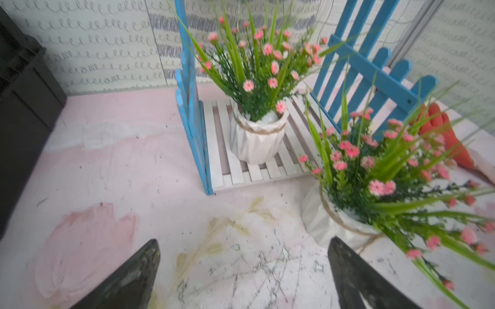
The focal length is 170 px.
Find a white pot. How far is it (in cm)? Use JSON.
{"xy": [255, 143], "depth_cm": 25.9}
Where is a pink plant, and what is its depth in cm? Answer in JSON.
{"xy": [339, 165], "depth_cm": 14.4}
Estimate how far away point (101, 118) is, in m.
0.361
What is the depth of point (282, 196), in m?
0.282
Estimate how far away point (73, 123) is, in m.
0.345
